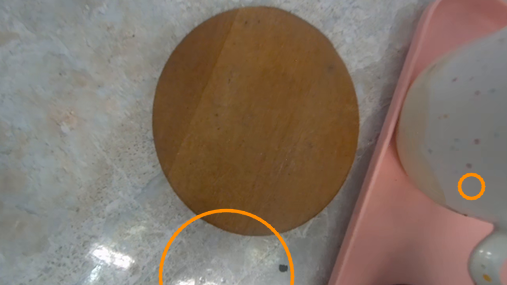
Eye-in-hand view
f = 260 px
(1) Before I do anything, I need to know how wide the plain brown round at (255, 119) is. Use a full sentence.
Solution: The plain brown round at (255, 119) has a width of 0.108 meters.
